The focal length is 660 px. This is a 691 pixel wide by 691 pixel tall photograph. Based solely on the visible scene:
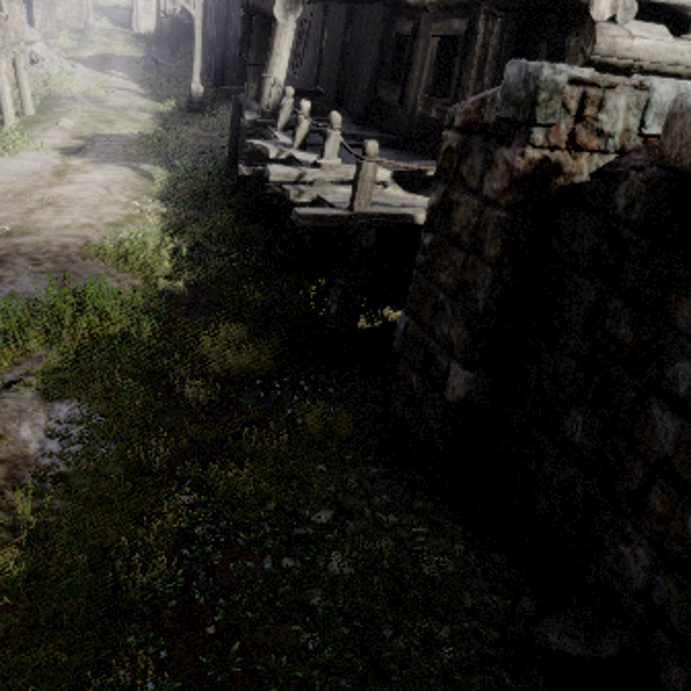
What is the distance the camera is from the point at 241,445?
6.33m

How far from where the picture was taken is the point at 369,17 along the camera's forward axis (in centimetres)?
1431

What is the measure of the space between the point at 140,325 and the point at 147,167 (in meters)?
11.0

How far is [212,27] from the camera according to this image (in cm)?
3911

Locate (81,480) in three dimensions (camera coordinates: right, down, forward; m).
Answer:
(-2.24, 1.13, 5.39)

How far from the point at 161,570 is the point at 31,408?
8.26 feet

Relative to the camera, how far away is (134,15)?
5358 centimetres

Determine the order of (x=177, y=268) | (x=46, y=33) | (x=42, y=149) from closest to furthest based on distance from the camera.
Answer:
(x=177, y=268)
(x=42, y=149)
(x=46, y=33)

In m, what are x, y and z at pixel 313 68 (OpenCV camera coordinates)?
(-0.98, -7.87, 18.85)

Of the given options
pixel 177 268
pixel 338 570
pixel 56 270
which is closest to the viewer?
pixel 338 570

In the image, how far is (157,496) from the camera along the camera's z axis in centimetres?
553

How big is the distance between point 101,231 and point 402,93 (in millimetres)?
6068

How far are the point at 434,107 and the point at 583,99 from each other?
650 cm

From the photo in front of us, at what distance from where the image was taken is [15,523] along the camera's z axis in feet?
15.4

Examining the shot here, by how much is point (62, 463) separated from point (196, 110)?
27.2 m

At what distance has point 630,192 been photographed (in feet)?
14.0

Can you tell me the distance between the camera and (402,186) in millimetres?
9591

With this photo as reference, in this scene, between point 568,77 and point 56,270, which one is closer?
point 568,77

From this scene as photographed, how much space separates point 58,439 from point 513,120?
15.2ft

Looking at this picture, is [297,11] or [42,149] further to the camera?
[42,149]

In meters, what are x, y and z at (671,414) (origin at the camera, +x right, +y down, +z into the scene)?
(1.91, 0.41, 4.01)

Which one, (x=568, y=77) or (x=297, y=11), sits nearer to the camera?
(x=568, y=77)

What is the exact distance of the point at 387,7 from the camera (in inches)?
520
